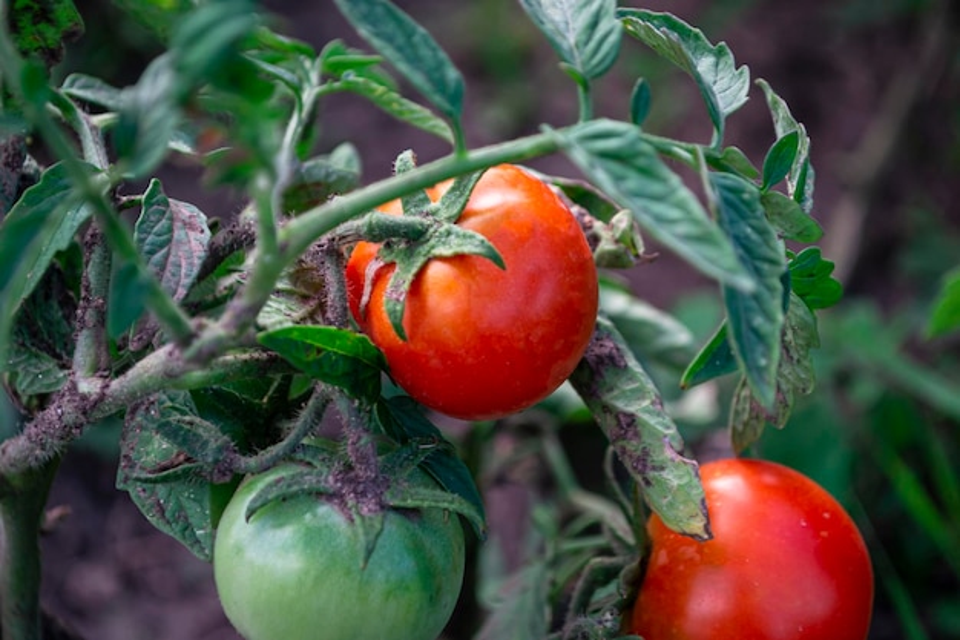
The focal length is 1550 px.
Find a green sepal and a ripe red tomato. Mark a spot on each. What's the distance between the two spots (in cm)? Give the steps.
Green sepal: at (430, 241), depth ~ 40.0 cm
Ripe red tomato: at (488, 303), depth ~ 39.4 cm
Gap in the image plane ~ 2.2 cm
Depth gap = 40.0 - 39.4 = 0.6 cm
Straight-line distance = sqrt(gap in the image plane**2 + depth gap**2) = sqrt(2.2**2 + 0.6**2) = 2.3 cm
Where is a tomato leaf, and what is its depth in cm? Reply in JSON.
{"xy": [766, 272], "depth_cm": 36.3}
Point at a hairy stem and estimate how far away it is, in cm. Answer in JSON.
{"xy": [92, 309], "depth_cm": 41.5}
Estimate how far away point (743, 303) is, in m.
0.36
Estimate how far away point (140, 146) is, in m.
0.33
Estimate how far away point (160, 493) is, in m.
0.42
